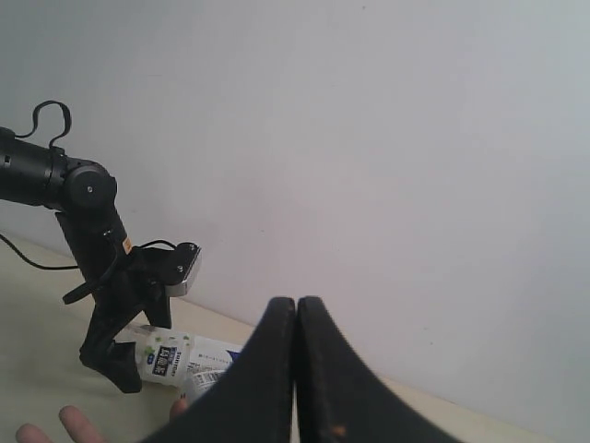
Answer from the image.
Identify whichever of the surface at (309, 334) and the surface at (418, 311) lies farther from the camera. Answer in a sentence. Of the surface at (309, 334) and the surface at (418, 311), the more remote from the camera is the surface at (418, 311).
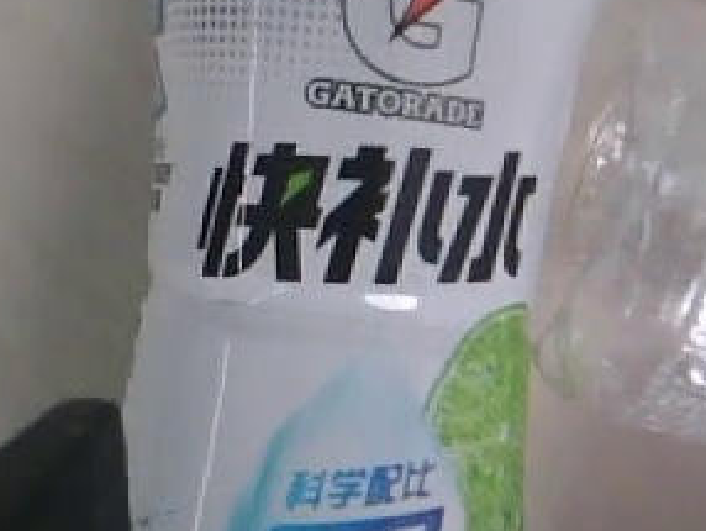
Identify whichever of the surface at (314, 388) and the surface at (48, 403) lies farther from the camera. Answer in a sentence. Of the surface at (314, 388) and the surface at (48, 403), the more remote from the camera is the surface at (48, 403).
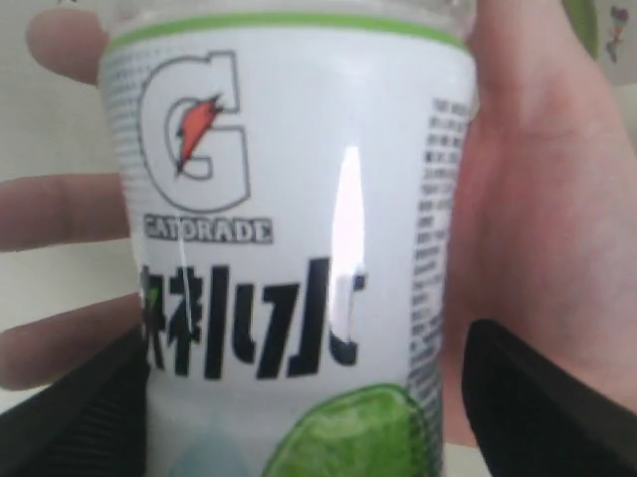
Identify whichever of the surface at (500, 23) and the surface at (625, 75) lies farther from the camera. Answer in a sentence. Of the surface at (500, 23) and the surface at (625, 75), the more remote from the camera is the surface at (625, 75).
